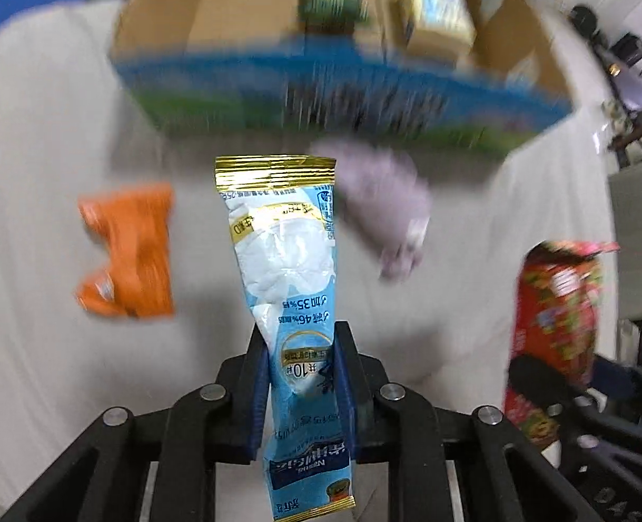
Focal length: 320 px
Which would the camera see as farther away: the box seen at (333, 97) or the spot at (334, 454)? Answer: The box seen at (333, 97)
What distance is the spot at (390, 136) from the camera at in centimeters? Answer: 25.3 centimetres
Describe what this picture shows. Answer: A black gripper holds up a blue and white packet above a pale cloth, with other packets, a purple object and an open cardboard box around it.
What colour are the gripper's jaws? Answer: Black
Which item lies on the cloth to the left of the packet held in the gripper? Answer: A small orange packet
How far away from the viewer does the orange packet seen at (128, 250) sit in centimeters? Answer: 21.0 centimetres
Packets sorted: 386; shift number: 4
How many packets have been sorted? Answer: 386 packets
